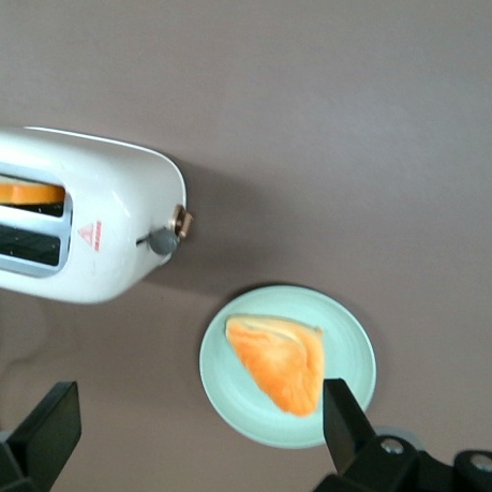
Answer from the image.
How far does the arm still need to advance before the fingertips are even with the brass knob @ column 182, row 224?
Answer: ~288 mm
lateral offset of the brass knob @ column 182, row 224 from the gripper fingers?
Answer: Left: 43 mm
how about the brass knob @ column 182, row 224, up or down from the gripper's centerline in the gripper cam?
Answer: Up
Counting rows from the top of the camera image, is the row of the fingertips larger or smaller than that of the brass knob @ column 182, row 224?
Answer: Larger
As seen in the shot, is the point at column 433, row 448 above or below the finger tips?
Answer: Below
